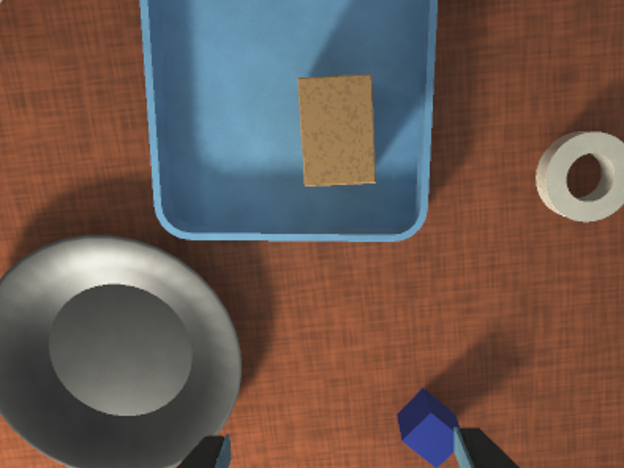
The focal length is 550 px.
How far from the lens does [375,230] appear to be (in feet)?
1.228

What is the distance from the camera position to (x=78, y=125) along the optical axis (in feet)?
1.249

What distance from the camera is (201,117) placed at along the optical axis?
14.66 inches

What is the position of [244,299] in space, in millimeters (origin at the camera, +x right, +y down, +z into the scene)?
(-49, 48, 400)

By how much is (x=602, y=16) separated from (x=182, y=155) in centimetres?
29.1

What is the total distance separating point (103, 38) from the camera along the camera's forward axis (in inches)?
14.51

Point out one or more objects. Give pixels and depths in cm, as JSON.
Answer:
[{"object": "plate", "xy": [109, 354], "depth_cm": 41.0}, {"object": "block", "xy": [428, 427], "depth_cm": 37.5}, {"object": "box", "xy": [337, 130], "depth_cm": 31.4}, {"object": "tray", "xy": [247, 95], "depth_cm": 36.8}]

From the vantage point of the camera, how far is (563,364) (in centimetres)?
39.8

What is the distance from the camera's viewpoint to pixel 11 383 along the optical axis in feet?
1.329

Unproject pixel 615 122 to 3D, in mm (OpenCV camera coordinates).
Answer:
(206, -75, 361)

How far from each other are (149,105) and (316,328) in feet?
0.622

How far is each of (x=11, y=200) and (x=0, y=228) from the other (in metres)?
0.023

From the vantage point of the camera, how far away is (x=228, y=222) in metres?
0.386

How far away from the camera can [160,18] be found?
1.182 ft

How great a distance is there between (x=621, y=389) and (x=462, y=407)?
0.401 feet
